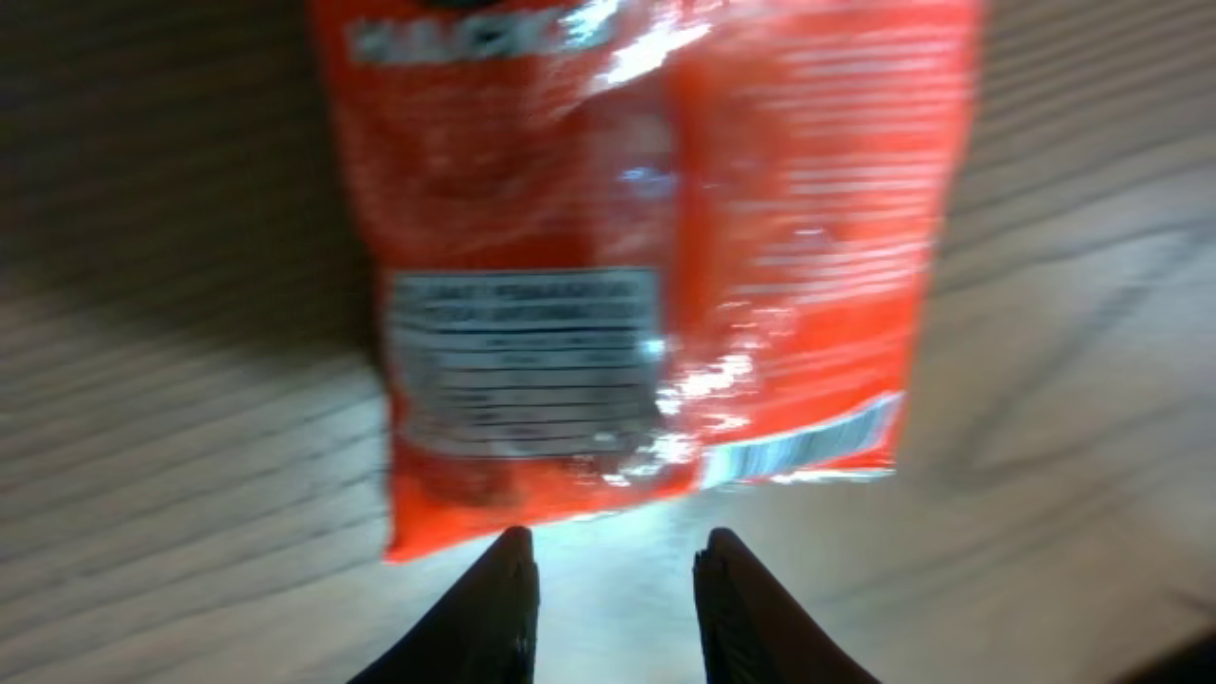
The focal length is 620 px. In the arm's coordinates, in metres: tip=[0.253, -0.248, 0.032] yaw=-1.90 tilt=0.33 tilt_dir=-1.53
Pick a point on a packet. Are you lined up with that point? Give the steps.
Packet: pixel (648, 173)
Going straight down, the gripper lands at: (588, 524)
Gap right in the picture ≈ 0.007 m
Gap up in the picture ≈ 0.057 m
Picture right, in the arm's axes = (cos(yaw), sin(yaw)) = (cos(-1.90), sin(-1.90)) = (-0.323, -0.946)
Picture up, in the arm's axes = (-sin(yaw), cos(yaw)) = (0.946, -0.323)
Move = gap right × picture right + gap up × picture up = 0.007 × (-0.323, -0.946) + 0.057 × (0.946, -0.323) = (0.052, -0.025) m
Goal = tip + move = (0.253, -0.248) + (0.052, -0.025) = (0.305, -0.273) m
Distance to move = √(0.052² + (-0.025)²) = 0.058 m
Lined up (within 0.02 m)? 0.058 ≥ 0.02, so no
